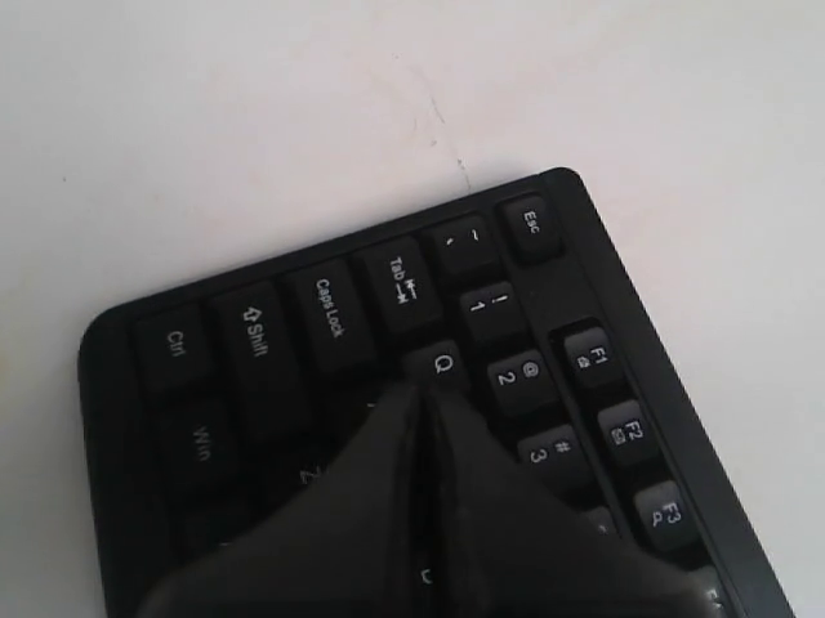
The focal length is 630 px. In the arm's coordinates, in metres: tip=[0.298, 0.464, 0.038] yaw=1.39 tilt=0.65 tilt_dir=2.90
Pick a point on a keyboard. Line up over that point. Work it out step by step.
Keyboard: pixel (227, 383)
Where the gripper would land: (405, 464)
Gap right in the image ≈ -0.044 m
Gap up in the image ≈ 0.017 m
Image right, in the arm's axes = (cos(yaw), sin(yaw)) = (cos(1.39), sin(1.39)) = (0.180, 0.984)
Image up, in the arm's axes = (-sin(yaw), cos(yaw)) = (-0.984, 0.180)
Move = gap right × image right + gap up × image up = -0.044 × (0.180, 0.984) + 0.017 × (-0.984, 0.180) = (-0.025, -0.040) m
Goal = tip + move = (0.298, 0.464) + (-0.025, -0.040) = (0.273, 0.424) m
Length of the move = √((-0.025)² + (-0.040)²) = 0.047 m
Lined up before moving (within 0.02 m)? 0.047 ≥ 0.02, so no
